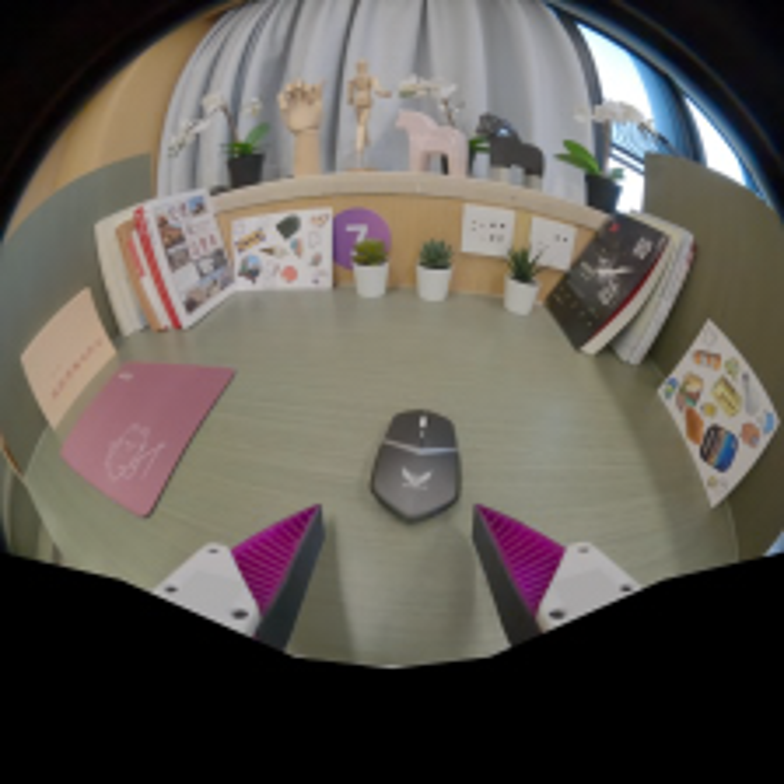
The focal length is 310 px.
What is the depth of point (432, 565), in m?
0.18
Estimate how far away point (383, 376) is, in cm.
33.3
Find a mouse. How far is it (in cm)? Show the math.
Position in the image: (418, 460)
Edge pixels: (376, 465), (460, 465)
Size in pixels = 460 - 376 = 84 px
Real size ≈ 6.0 cm
Depth = focal length · real size / size in pixels = 310 · 6.0 / 84 = 22.1 cm
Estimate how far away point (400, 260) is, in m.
0.51
